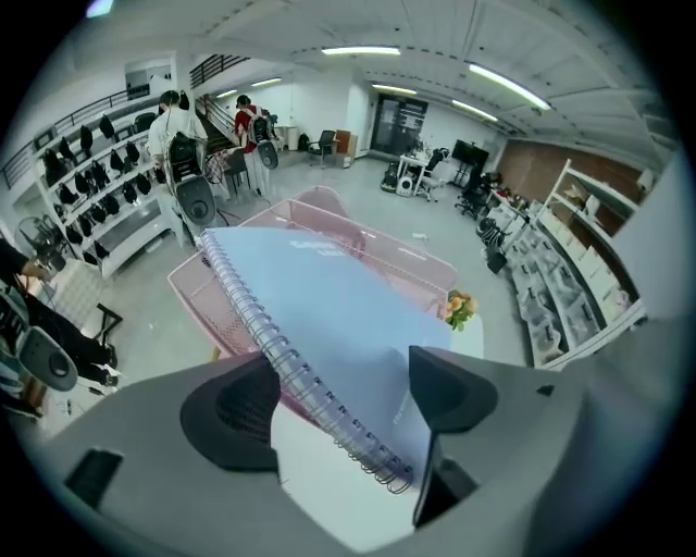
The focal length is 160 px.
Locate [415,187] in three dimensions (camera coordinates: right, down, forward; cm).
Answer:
(155.7, -193.1, 327.9)

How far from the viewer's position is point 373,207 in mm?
2692

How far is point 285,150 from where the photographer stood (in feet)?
13.802

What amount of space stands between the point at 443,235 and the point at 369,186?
191.0cm

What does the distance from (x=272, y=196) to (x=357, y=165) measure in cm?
301.1

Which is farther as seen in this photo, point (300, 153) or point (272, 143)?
point (300, 153)

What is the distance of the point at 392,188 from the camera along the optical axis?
10.423ft

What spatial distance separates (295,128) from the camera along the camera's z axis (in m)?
3.711

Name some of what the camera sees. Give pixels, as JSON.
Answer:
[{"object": "pale blue spiral-bound notebook", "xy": [327, 305]}, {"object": "pink mesh desk organizer", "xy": [195, 293]}]

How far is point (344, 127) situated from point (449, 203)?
3.338 m

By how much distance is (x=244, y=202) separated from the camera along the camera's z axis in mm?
2315

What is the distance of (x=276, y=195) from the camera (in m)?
2.613

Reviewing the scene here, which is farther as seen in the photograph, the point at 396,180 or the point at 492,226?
the point at 396,180

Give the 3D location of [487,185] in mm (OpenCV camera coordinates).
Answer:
(3689, -2307, 3190)

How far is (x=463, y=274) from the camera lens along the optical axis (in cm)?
185.8

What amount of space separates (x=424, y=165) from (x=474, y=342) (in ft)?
12.559

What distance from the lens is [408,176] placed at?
3164 mm

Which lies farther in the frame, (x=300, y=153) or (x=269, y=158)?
(x=300, y=153)
